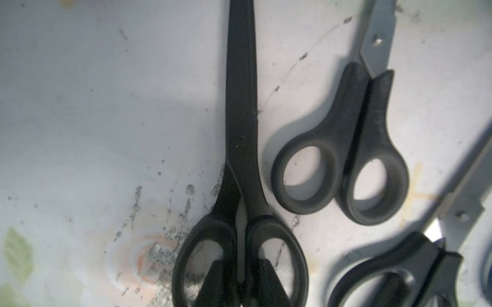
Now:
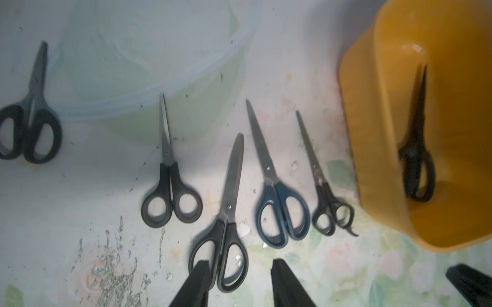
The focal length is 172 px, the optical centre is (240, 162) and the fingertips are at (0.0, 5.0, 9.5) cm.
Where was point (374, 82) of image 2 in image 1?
out of view
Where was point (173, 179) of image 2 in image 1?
[374, 116]
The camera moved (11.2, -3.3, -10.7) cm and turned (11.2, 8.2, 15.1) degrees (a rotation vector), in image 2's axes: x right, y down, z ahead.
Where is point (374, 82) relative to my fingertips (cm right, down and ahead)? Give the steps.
In image 1: out of view, so can't triangulate
Estimated depth ~ 16.5 cm
Right of the camera ~ 12.8 cm
Down from the camera ~ -7.3 cm
Offset = (right, down, depth) - fingertips = (12.8, -7.3, 16.5) - (0.0, 5.0, 9.5) = (12.8, -12.3, 7.0) cm
Between the fingers? no
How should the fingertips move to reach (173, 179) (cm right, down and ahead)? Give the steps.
In image 1: (374, 116)
Lens distortion: small
Without the rotation = (374, 116) rotated by (-11.2, -8.2, -15.1) degrees = (324, 127)
Shift in x = 324 - 173 = 151 px
Pixels from centre = 324 - 240 = 84 px
Depth = (focal length * move right - pixels from centre * move ahead) / shift = (172 * 11.2 - 84 * (-10.7)) / 151 = (1926.4 - (-898.8)) / 151 = 2825.2 / 151 = 18.7 cm
Right of the camera = (x - centre x) * depth / focal length = (173 - 240) * 18.7 / 172 = -7.3 cm
Down from the camera = (y - centre y) * depth / focal length = (179 - 162) * 18.7 / 172 = 1.8 cm
Offset = (right, down, depth) - fingertips = (-7.3, 1.8, 18.7) - (0.0, 5.0, 9.5) = (-7.3, -3.2, 9.2) cm
Between the fingers? no
